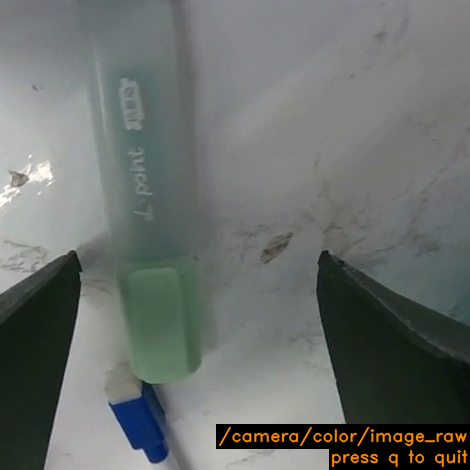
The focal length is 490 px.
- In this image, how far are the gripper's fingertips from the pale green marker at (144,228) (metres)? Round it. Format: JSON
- {"estimate_m": 0.02}
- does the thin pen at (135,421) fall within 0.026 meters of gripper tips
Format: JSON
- {"estimate": false}
